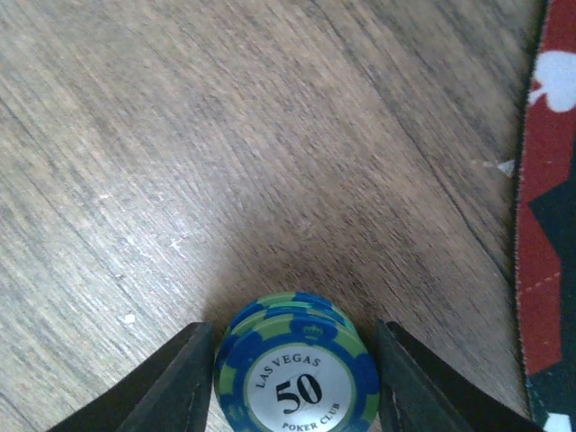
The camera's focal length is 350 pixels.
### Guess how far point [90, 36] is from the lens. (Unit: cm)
Roughly 8.6 cm.

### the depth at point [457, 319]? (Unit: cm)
It's about 9.5 cm away.

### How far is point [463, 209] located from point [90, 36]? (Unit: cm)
They're about 10.4 cm apart.

